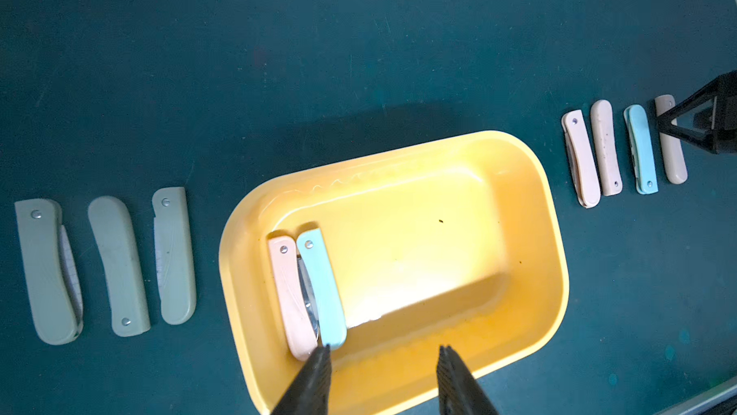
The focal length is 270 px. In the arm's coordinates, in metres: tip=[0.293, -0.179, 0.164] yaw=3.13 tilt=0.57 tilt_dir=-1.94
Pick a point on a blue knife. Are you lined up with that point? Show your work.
Blue knife: pixel (321, 290)
Going straight down, the gripper lands at: (350, 283)
Error right in the image ≈ -0.025 m
Error up in the image ≈ -0.003 m
Image right, in the arm's axes = (cos(yaw), sin(yaw)) = (cos(3.13), sin(3.13)) = (-1.000, 0.012)
Image up, in the arm's axes = (-sin(yaw), cos(yaw)) = (-0.012, -1.000)
Move = error right * image right + error up * image up = -0.025 * (-1.000, 0.012) + (-0.003) * (-0.012, -1.000) = (0.025, 0.003) m
Target = tip + move = (0.293, -0.179) + (0.025, 0.003) = (0.318, -0.176) m
Length of the move = sqrt(0.025^2 + 0.003^2) = 0.025 m
Lined up (within 0.02 m)? 0.025 >= 0.02, so no
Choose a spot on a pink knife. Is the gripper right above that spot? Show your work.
Pink knife: pixel (291, 295)
Going straight down, the gripper lands at: (350, 283)
Error right in the image ≈ -0.049 m
Error up in the image ≈ -0.006 m
Image right, in the arm's axes = (cos(yaw), sin(yaw)) = (cos(3.13), sin(3.13)) = (-1.000, 0.012)
Image up, in the arm's axes = (-sin(yaw), cos(yaw)) = (-0.012, -1.000)
Move = error right * image right + error up * image up = -0.049 * (-1.000, 0.012) + (-0.006) * (-0.012, -1.000) = (0.049, 0.005) m
Target = tip + move = (0.293, -0.179) + (0.049, 0.005) = (0.342, -0.174) m
Length of the move = sqrt(0.049^2 + 0.005^2) = 0.049 m
Lined up (within 0.02 m)? 0.049 >= 0.02, so no
